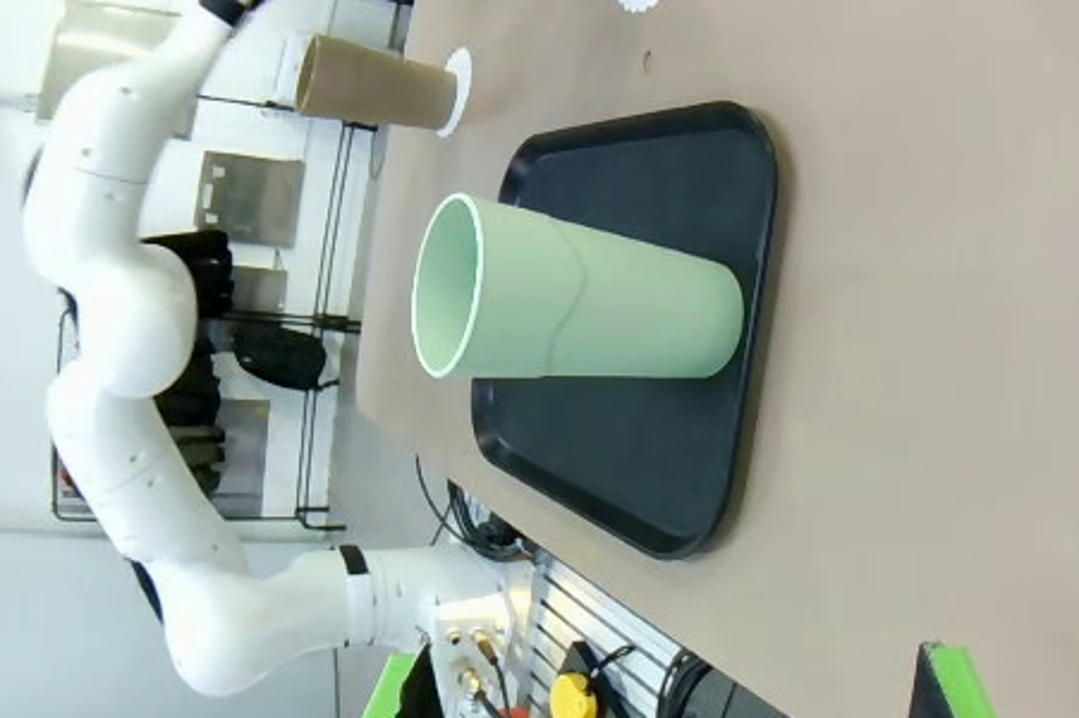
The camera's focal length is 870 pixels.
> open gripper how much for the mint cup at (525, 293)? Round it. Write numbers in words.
seven centimetres
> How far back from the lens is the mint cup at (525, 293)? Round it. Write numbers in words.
thirty-eight centimetres
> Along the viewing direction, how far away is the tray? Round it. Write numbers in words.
fifty-five centimetres
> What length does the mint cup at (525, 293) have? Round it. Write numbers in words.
seventeen centimetres
